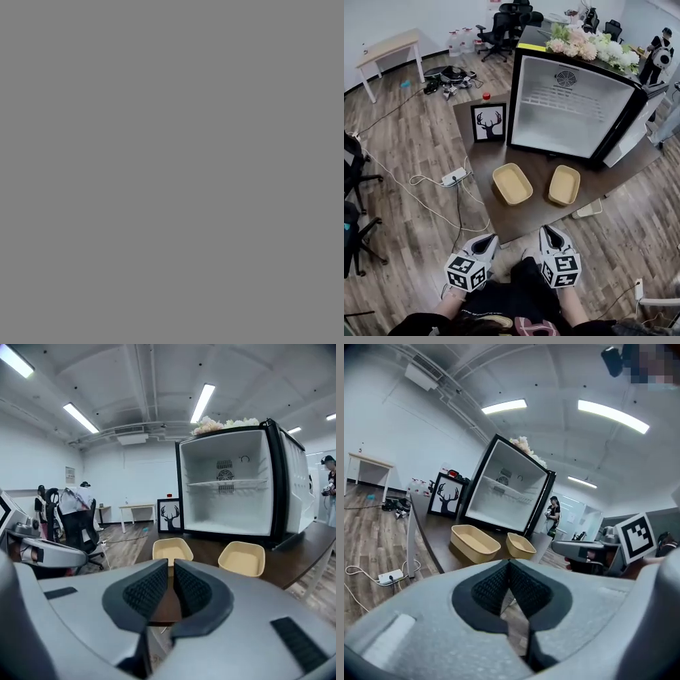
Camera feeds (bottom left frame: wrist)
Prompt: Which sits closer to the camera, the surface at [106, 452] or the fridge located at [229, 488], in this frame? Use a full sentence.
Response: Between the surface at [106, 452] and the fridge located at [229, 488], the one more in the foreground is the fridge located at [229, 488].

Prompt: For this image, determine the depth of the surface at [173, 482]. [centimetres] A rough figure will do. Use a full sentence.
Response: Along the camera's viewing axis, the surface at [173, 482] is 360 centimetres out.

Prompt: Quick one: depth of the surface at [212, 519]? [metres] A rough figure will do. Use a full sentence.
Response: From the lens, the surface at [212, 519] is about 0.60 metres away.

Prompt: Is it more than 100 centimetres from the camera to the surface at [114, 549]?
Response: yes

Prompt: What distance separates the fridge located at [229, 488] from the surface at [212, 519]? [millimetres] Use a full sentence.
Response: Going straight from the fridge located at [229, 488] to the surface at [212, 519] covers 211 millimetres.

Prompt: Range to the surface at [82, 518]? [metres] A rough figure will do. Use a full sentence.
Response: Relative to the camera, the surface at [82, 518] sits at a depth of 1.14 metres.

